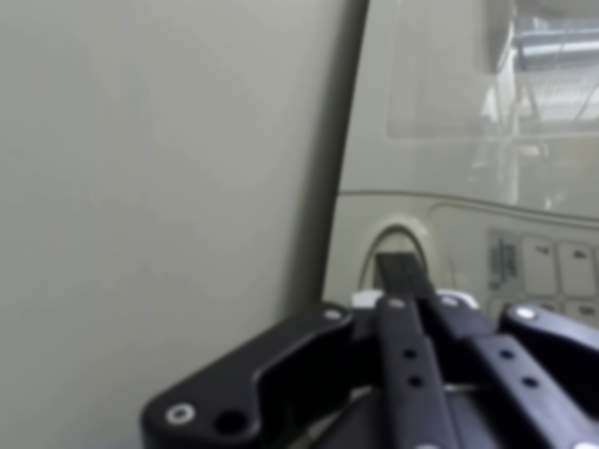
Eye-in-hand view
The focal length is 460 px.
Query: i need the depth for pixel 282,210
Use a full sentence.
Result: Pixel 282,210 has a depth from the camera of 18.7 centimetres.
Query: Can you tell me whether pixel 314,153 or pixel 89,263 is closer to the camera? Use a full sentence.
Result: Of pixel 314,153 and pixel 89,263, nearest the camera position is pixel 89,263.
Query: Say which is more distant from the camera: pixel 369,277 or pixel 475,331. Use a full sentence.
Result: Given pixel 369,277 and pixel 475,331, the farther one from the lens is pixel 369,277.
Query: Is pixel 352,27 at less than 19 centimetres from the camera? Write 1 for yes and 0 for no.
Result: 0
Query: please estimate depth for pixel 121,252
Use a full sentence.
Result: Along the camera's viewing axis, pixel 121,252 is 10.0 centimetres out.
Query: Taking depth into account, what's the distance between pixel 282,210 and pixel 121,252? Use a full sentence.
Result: distance from pixel 282,210 to pixel 121,252 is roughly 9.4 centimetres
